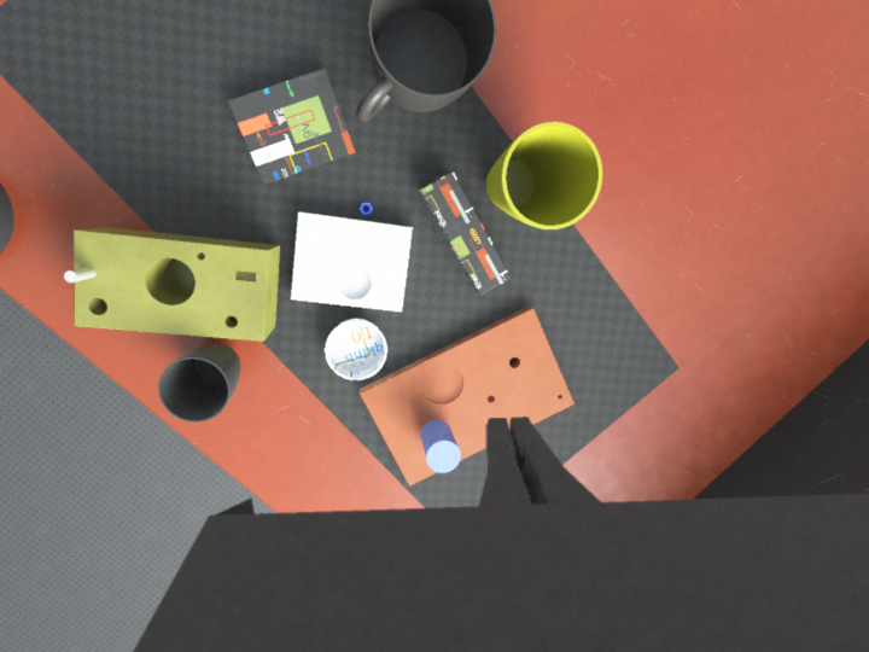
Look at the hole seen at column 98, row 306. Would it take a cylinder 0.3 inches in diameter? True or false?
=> true
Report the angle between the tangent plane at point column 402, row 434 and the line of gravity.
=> about 90°
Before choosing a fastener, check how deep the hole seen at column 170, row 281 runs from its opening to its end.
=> about 1.6 inches
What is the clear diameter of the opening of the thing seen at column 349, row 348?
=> about 2.0 inches
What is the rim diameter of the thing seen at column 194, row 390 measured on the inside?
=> about 1.9 inches
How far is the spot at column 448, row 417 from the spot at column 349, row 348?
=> about 4.4 inches
